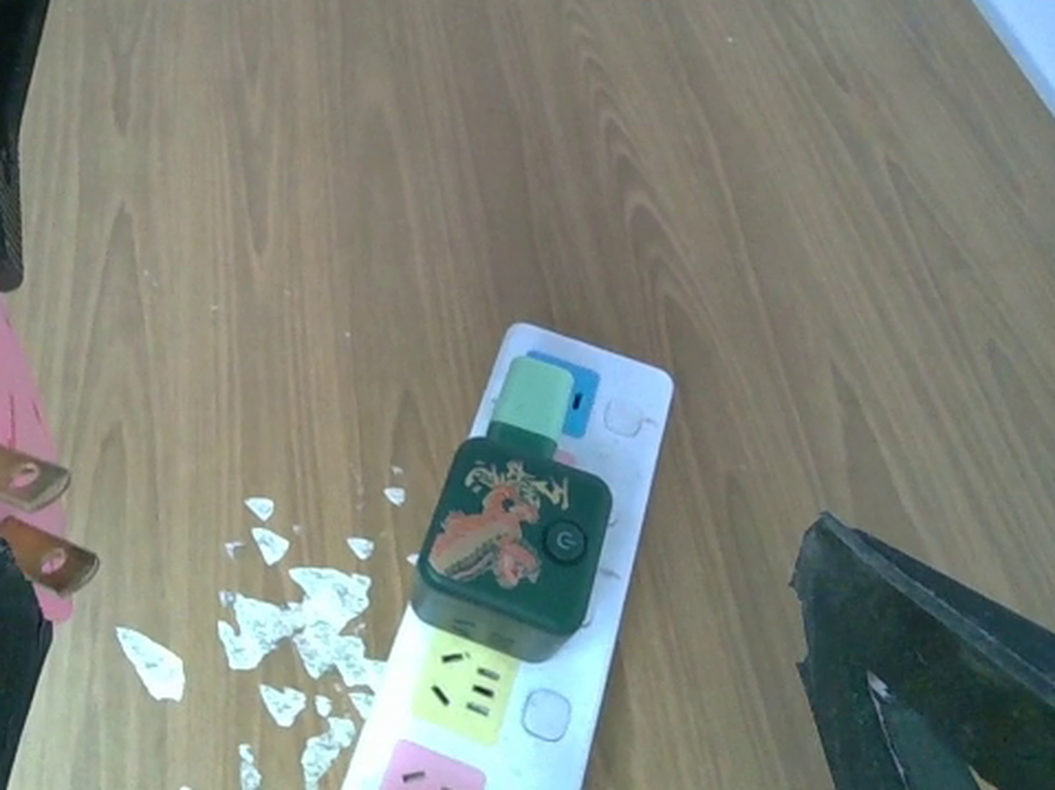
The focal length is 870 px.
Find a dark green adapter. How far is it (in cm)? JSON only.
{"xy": [507, 564], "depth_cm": 27.9}
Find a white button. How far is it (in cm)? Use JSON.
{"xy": [547, 707], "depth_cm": 31.0}
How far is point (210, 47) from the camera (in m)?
0.521
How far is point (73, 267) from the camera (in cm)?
43.2
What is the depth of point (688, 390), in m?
0.418
